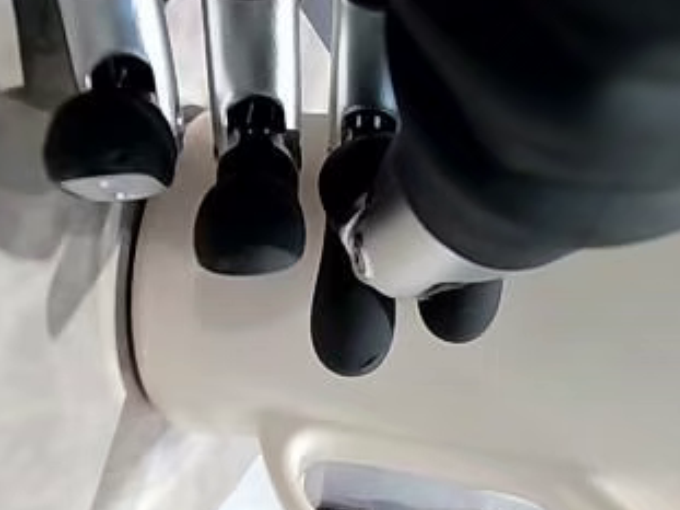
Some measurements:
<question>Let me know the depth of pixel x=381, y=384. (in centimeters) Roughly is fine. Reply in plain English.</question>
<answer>From the viewpoint of this photo, pixel x=381, y=384 is 14 centimeters away.</answer>
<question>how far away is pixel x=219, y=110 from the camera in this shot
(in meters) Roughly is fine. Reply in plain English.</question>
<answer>The distance from the camera to pixel x=219, y=110 is 0.16 meters.</answer>
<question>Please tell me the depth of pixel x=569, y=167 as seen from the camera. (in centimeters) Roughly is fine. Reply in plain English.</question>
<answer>In camera coordinates, pixel x=569, y=167 has a depth of 6 centimeters.</answer>
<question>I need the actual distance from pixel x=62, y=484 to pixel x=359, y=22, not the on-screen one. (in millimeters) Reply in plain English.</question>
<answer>The distance from pixel x=62, y=484 to pixel x=359, y=22 is 109 millimeters.</answer>
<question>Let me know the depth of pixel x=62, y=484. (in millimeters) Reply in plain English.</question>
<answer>The distance between the lens and pixel x=62, y=484 is 138 millimeters.</answer>
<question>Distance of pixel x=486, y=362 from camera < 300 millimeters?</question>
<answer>yes</answer>
